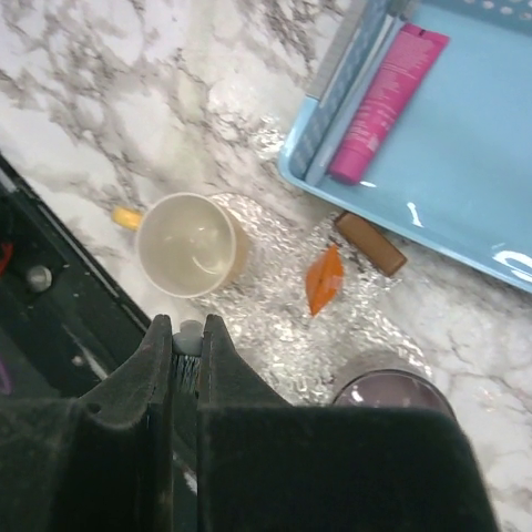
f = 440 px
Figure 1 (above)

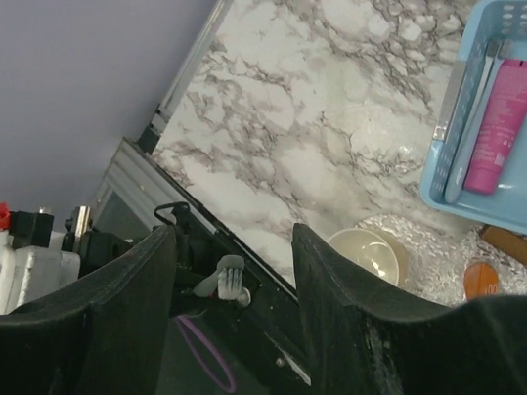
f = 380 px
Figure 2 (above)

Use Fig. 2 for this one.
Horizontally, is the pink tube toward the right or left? Right
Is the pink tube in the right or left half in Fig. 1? Right
